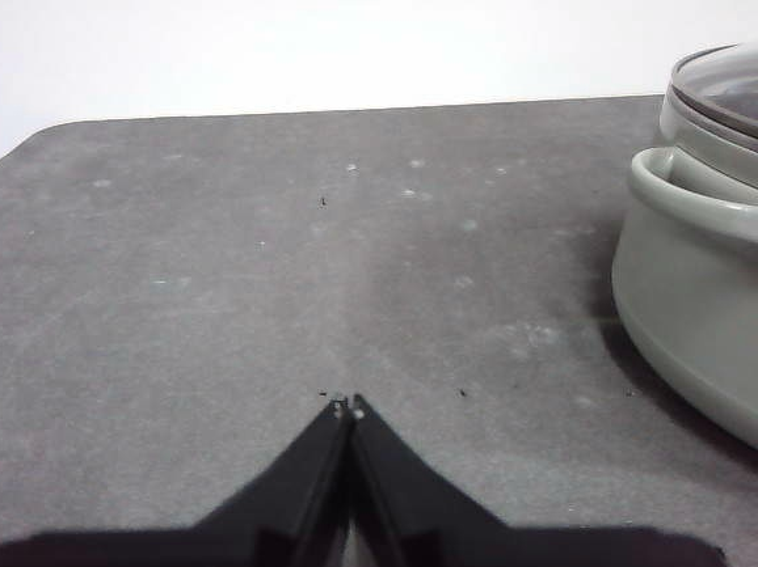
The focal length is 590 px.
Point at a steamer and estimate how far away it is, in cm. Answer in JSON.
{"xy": [693, 295], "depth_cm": 24.8}
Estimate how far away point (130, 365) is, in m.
0.335
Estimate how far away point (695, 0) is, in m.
0.699
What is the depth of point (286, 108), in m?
0.753
